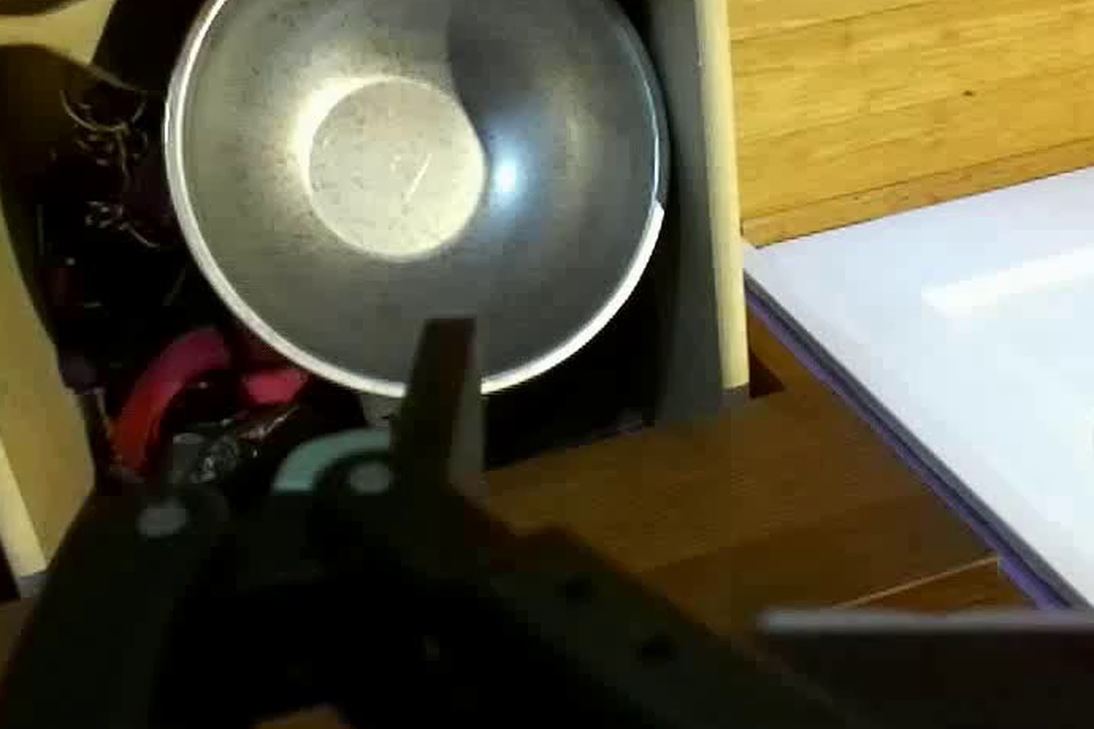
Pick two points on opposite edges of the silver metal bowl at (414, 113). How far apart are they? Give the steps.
Real size ~ 19.1 cm
Edges: (173, 195), (663, 123)
Size in pixels = sqrt((663 - 173)**2 + (195 - 123)**2) = 495 px
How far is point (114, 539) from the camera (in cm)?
10.5
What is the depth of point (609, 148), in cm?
48.8
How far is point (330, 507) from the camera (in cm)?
11.2
